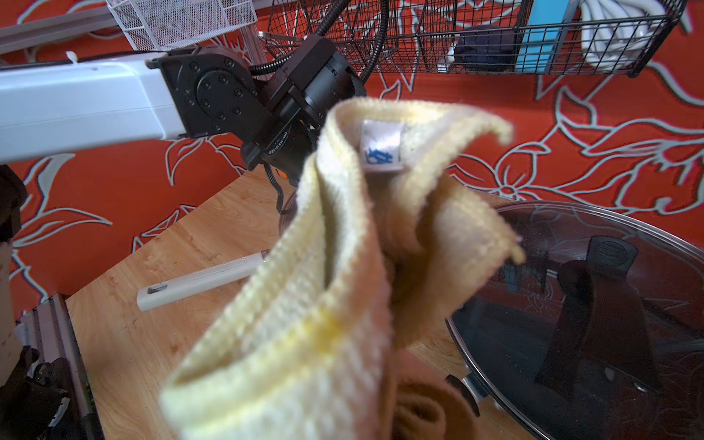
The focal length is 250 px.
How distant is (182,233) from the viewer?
0.656 meters

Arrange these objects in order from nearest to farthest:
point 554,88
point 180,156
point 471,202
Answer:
point 471,202, point 554,88, point 180,156

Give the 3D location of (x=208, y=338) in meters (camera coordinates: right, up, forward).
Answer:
(-0.031, -0.027, 0.057)

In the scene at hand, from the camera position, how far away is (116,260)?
657mm

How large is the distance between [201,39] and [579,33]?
25.98 inches

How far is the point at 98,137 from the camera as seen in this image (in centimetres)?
22.0

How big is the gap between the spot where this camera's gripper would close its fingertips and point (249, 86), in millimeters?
233

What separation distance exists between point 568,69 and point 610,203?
0.309 meters

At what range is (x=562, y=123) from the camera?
0.421 metres

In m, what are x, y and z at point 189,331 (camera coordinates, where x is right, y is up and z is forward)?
(-0.278, -0.197, 0.442)

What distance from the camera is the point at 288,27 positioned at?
64.5 centimetres

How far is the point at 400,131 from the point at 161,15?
63.3 centimetres

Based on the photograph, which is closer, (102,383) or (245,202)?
(102,383)

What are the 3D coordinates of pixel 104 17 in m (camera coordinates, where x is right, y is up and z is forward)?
(-0.496, 0.380, 0.507)

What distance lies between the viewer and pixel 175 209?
2.392 feet

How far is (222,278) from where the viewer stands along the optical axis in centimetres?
38.7

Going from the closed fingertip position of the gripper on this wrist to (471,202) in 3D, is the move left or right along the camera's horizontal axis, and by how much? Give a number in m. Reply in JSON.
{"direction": "right", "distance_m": 0.037}

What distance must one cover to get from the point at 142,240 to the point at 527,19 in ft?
2.996

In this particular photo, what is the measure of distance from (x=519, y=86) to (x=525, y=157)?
12.7cm

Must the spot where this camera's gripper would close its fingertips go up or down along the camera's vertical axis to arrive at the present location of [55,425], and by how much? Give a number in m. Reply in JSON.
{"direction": "down", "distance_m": 0.247}

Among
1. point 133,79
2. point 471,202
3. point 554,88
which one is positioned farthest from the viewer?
point 554,88

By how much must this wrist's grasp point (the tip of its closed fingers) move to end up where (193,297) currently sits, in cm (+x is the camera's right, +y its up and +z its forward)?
(-30.4, -10.6, 39.9)

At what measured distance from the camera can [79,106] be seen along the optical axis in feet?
0.670

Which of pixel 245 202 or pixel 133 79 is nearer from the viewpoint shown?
pixel 133 79

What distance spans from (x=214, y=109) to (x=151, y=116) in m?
0.053

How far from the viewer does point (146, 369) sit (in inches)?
16.03
